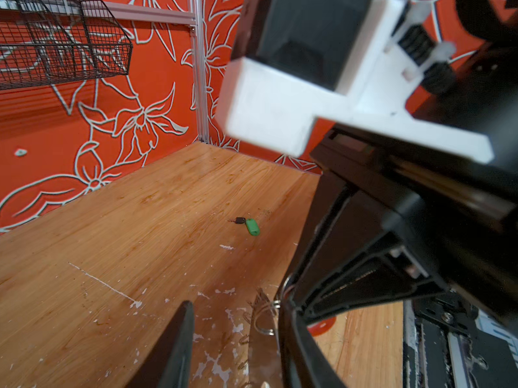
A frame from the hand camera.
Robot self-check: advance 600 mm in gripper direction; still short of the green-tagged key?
No

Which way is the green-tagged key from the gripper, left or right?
I'm going with right.

